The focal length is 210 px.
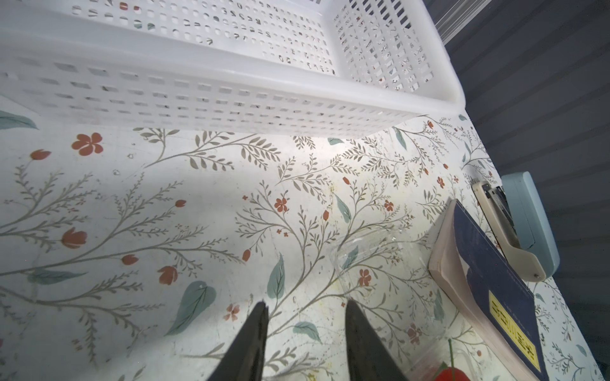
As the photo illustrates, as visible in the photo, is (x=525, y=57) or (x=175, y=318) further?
(x=525, y=57)

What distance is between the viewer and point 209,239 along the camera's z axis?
0.525 feet

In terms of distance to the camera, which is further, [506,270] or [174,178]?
[506,270]

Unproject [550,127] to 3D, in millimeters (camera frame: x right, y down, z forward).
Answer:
(478, -114, 413)

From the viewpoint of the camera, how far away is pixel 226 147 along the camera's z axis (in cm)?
19.0

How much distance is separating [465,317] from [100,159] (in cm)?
38.1

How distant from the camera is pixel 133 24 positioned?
7.20 inches

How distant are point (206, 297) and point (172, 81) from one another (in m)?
0.13

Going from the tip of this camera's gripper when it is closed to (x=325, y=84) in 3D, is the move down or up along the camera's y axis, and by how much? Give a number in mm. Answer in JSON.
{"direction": "up", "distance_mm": 105}

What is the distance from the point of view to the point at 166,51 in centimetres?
8.4

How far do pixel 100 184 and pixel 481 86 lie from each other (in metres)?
0.69

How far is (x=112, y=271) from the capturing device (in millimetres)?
131

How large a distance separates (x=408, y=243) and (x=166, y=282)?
0.791ft

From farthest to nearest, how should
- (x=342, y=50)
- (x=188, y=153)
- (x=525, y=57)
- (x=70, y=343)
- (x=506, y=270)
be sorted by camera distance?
(x=525, y=57) → (x=506, y=270) → (x=342, y=50) → (x=188, y=153) → (x=70, y=343)

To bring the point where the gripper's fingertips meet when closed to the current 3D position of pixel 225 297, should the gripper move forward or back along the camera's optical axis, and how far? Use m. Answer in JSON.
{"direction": "forward", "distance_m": 0.058}

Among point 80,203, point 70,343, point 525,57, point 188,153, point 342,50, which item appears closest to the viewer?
point 70,343

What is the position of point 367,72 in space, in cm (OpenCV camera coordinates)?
(7.5, -13.1, 25.3)

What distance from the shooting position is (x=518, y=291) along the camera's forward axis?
303mm

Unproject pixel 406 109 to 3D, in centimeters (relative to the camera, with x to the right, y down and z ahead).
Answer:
(7.2, -5.4, 15.2)

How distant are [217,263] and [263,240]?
38 millimetres

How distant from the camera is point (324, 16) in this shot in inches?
12.02

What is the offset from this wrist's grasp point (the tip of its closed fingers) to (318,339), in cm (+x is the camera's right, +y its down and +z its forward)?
(1.1, 6.2, 7.7)

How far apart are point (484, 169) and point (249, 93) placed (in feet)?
1.53

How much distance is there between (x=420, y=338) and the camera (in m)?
0.22

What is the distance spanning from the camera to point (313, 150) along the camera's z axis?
23.3 cm

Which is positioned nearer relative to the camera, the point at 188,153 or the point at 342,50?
the point at 188,153

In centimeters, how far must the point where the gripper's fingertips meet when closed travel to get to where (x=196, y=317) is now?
9.0
